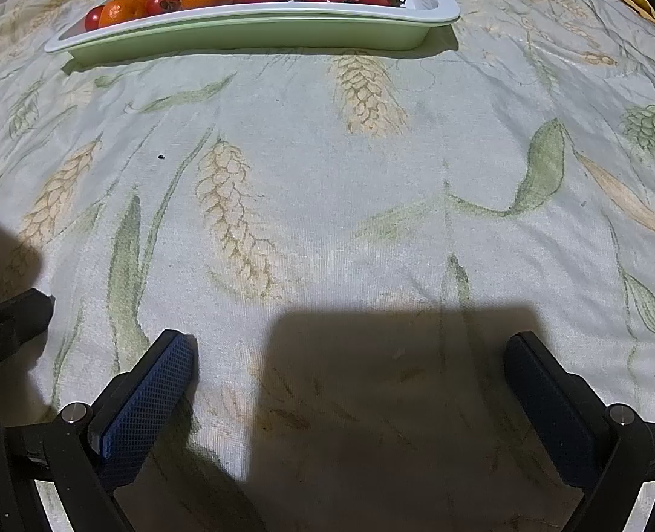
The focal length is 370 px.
Of pixel (629, 342) and pixel (627, 132), the one sitting further away is pixel (627, 132).
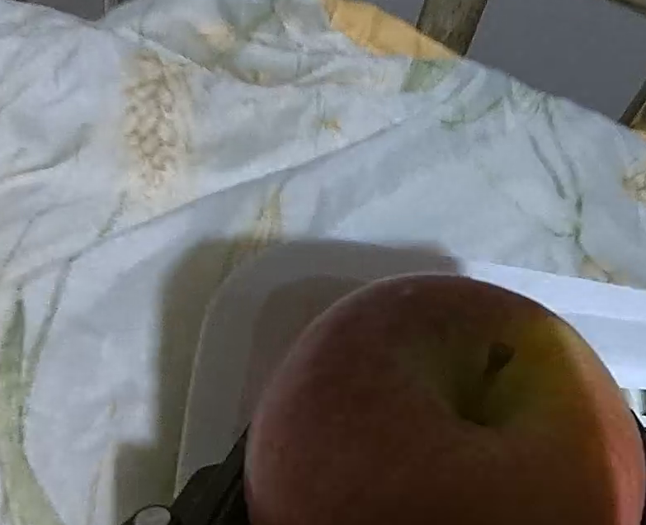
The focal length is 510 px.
Of pixel (455, 513) and pixel (269, 308), the one sitting further away is pixel (269, 308).
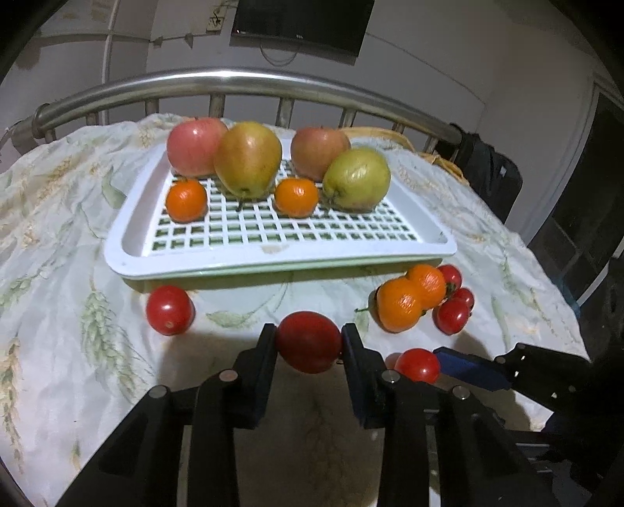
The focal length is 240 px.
Of pixel (455, 279) and pixel (288, 162), the one sitting further away is pixel (288, 162).
